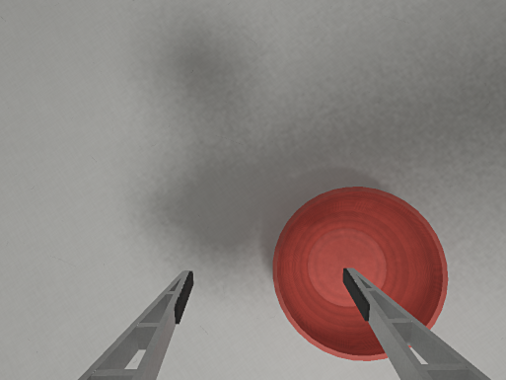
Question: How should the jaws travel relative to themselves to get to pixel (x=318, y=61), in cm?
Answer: Right: 4.7cm, then up: 12.4cm, then forward: 14.0cm.

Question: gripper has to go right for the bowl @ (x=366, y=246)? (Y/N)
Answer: Y.

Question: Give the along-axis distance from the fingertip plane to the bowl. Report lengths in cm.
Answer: About 8.0cm.

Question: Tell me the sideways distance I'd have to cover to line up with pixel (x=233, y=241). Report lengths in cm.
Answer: Left: 2.3cm.

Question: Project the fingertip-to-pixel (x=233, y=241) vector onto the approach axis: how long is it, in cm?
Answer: About 9.4cm.

